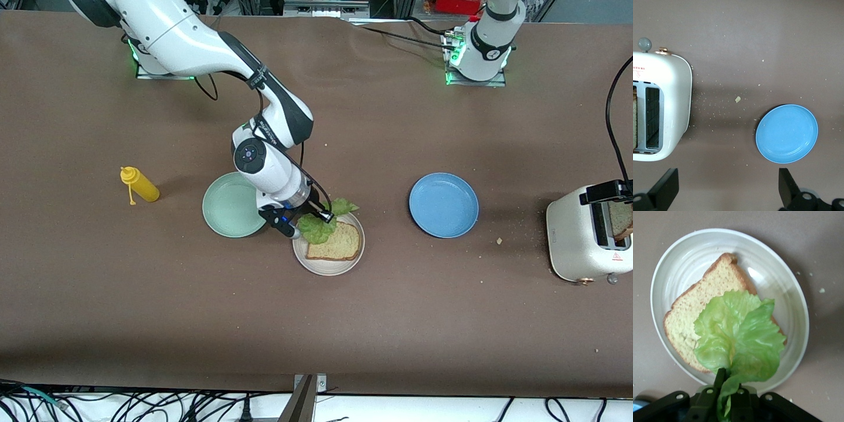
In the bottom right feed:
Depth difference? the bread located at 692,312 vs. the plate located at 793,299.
4.3 centimetres
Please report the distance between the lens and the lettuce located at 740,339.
14.9 centimetres
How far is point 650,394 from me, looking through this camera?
35.2 centimetres
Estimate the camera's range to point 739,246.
16.9 centimetres
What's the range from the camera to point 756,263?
17.5 centimetres
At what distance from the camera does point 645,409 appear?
9.9 centimetres
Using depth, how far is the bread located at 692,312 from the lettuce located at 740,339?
8.9 centimetres
